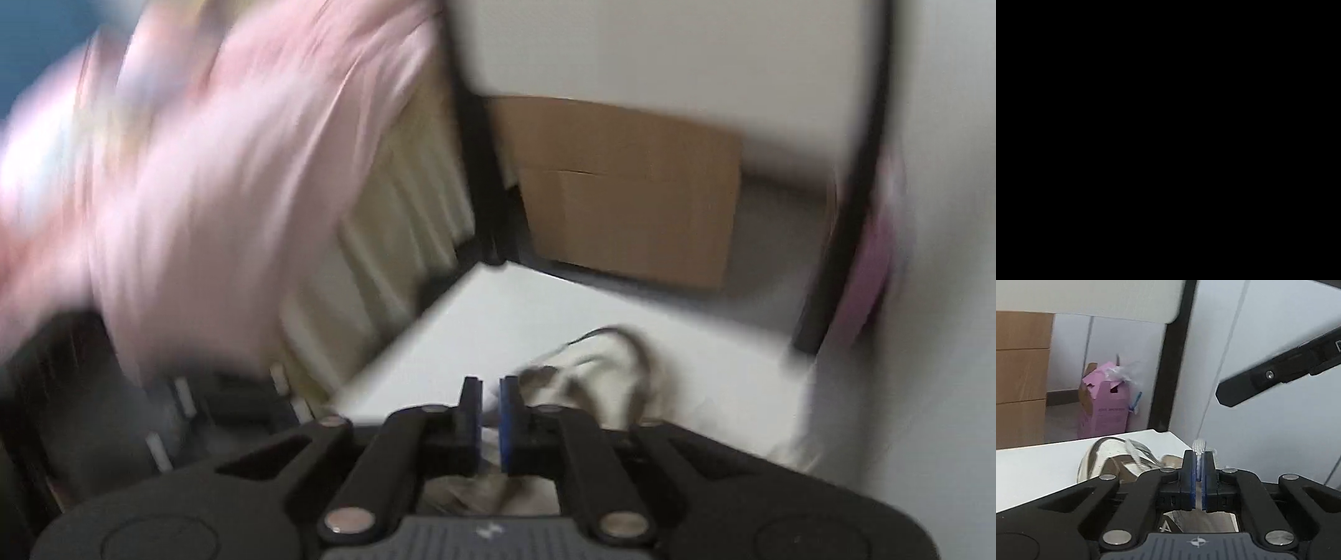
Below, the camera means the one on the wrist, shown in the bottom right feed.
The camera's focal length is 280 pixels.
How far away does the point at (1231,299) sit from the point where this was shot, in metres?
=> That's 0.602 m.
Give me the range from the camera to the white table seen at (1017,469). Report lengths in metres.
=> Close to 0.313 m.
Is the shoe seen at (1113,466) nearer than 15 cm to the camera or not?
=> nope
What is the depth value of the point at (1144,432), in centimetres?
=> About 47.3 cm from the camera.
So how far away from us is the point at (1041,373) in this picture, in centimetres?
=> Close to 66.7 cm.
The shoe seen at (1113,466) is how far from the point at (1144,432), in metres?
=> Roughly 0.201 m.
